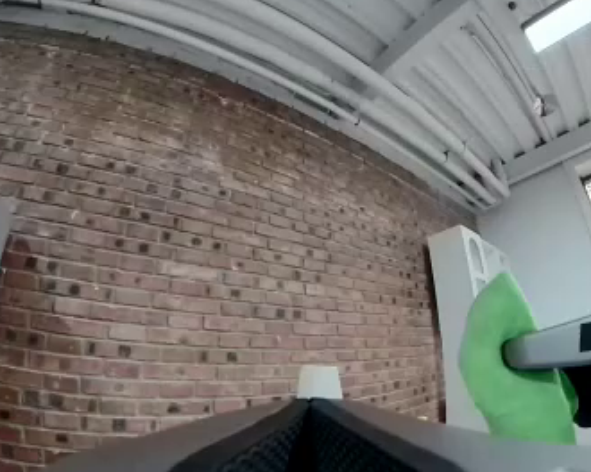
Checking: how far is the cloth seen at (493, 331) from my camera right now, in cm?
16.9 cm

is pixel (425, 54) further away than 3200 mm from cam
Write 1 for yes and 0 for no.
0

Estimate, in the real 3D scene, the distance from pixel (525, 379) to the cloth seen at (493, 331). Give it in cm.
4.4 cm

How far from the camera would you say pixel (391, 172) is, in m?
2.033 m

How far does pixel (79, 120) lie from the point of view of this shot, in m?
0.916 m

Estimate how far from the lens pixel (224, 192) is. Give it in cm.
116.3 cm

